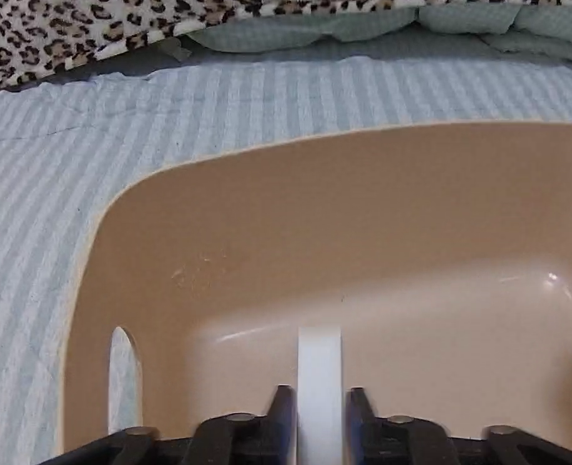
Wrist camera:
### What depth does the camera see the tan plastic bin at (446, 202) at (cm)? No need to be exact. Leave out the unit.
26

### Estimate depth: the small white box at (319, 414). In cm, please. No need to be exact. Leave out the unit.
12

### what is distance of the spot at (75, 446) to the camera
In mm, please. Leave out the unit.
122

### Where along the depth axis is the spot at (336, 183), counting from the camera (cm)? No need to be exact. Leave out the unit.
24

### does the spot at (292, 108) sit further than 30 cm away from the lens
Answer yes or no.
yes

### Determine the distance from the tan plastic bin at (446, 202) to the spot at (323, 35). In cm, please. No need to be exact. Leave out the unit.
39

